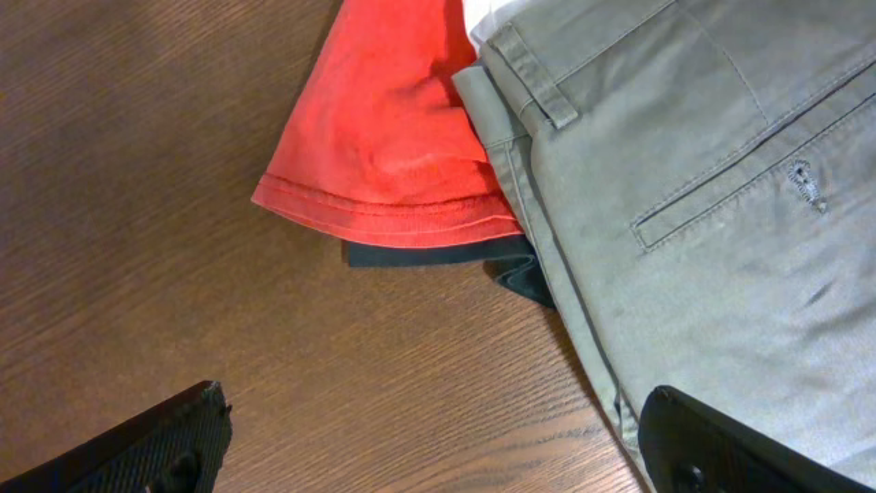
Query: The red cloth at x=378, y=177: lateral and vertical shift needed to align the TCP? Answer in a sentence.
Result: Go 28 millimetres left and 11 millimetres up.
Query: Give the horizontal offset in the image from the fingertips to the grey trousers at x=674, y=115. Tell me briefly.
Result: 100 millimetres right, approximately.
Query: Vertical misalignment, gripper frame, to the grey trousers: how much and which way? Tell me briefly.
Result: Roughly 44 millimetres up.
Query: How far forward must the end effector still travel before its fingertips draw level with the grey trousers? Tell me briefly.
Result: 120 millimetres in the pointing direction.
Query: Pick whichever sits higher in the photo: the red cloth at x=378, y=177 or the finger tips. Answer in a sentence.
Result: The red cloth at x=378, y=177 is higher in the photo.
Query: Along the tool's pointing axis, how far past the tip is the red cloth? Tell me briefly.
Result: 140 millimetres in the pointing direction.
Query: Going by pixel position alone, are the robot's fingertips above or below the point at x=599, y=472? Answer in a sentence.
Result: The robot's fingertips appear above the point at x=599, y=472 in the 2D image.
